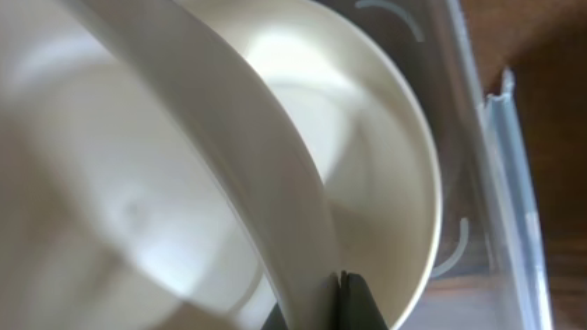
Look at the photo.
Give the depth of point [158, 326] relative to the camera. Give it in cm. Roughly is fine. 15 cm
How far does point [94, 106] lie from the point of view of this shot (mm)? 137 mm
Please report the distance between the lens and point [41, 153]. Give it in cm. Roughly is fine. 15 cm
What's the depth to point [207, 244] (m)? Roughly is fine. 0.14 m
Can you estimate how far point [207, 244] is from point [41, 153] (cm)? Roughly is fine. 6 cm
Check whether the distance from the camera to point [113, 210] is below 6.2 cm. nope
